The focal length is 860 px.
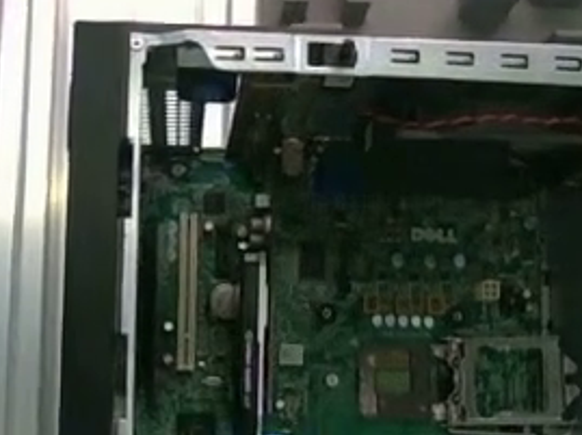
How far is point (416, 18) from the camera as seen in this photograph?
21.14 inches

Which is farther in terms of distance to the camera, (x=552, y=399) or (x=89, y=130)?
(x=552, y=399)

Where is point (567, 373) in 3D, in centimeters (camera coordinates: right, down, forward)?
(14.9, 8.5, 46.8)

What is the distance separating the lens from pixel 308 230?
1.601 ft

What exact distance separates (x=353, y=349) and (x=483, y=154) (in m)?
0.14

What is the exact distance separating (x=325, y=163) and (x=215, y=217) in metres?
0.07

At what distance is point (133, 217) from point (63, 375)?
65 mm

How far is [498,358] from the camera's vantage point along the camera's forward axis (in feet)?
1.58

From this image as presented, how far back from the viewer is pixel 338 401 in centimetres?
46.9

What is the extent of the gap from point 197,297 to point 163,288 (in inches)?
0.79

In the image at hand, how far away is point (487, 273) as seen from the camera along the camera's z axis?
495mm

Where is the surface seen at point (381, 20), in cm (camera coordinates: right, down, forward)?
(5.3, -11.5, 53.4)

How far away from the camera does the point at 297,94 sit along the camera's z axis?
37.3cm

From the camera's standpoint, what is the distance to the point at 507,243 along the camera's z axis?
19.71 inches

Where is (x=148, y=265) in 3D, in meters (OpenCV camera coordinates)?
(-0.079, 0.026, 0.471)

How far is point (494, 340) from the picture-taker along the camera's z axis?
1.577ft

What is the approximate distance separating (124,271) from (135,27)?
0.328ft

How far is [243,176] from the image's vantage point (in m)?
0.49

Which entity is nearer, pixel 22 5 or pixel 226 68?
pixel 226 68

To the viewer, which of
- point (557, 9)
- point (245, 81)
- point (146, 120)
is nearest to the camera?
point (245, 81)

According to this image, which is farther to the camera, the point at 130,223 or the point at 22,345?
the point at 22,345

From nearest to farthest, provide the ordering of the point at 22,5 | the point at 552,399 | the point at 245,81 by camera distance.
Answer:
1. the point at 245,81
2. the point at 552,399
3. the point at 22,5

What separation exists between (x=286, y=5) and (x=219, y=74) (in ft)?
0.58
